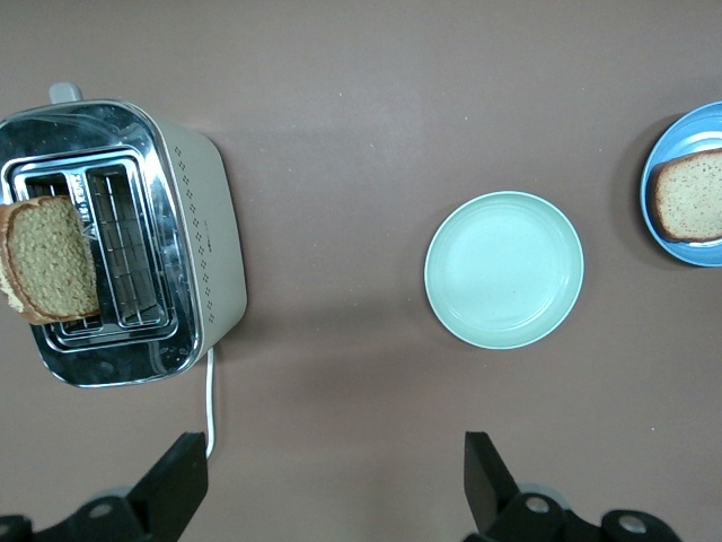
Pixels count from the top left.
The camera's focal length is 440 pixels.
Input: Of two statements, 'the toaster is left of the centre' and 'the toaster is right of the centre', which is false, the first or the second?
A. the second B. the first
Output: A
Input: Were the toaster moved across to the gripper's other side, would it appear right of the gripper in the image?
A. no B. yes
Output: B
